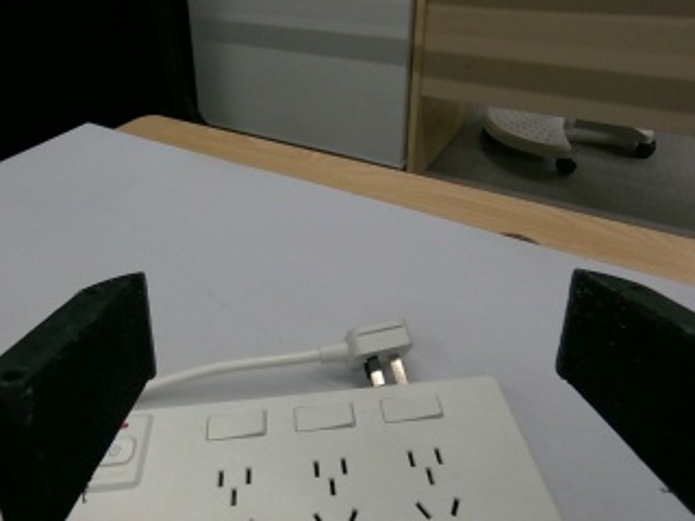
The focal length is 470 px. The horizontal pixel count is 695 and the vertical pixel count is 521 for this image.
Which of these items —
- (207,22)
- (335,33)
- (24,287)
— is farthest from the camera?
(207,22)

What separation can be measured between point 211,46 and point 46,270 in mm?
1436

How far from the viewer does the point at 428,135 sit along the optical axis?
1642 millimetres

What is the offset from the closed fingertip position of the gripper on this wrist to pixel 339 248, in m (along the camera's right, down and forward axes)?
(-0.008, -0.016, 0.272)

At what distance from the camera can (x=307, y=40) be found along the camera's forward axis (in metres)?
1.460

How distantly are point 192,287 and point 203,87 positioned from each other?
1535 mm

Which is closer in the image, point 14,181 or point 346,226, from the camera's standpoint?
point 346,226

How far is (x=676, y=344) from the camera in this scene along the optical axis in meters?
0.075

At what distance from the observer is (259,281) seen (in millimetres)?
354

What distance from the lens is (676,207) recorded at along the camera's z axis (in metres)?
1.512

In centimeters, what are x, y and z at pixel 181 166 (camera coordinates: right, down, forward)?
(-18.2, -10.3, 50.3)

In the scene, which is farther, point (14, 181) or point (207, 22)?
point (207, 22)

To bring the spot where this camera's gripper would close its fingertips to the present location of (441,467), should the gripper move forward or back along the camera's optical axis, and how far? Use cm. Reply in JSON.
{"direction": "forward", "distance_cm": 10.3}

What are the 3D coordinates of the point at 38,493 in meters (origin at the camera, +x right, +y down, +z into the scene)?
(-0.041, 0.031, 0.059)

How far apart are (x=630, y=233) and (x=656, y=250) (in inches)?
1.12

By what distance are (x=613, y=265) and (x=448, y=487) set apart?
240mm

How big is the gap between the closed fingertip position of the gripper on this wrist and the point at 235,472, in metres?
0.144

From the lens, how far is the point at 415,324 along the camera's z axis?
1.044 feet

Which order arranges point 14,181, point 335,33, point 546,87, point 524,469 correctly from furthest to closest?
point 335,33 > point 546,87 > point 14,181 > point 524,469

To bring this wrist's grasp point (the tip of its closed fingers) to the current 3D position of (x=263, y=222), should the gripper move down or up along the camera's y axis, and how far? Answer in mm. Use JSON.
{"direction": "up", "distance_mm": 40}

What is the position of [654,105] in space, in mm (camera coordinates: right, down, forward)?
(773, -393, 1241)

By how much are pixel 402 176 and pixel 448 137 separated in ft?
4.692

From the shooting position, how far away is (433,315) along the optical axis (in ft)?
1.068

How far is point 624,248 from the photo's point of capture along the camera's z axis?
408mm

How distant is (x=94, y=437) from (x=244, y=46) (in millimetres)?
1670

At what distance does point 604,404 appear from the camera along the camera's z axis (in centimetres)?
9.0

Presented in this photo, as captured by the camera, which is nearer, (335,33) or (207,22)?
(335,33)
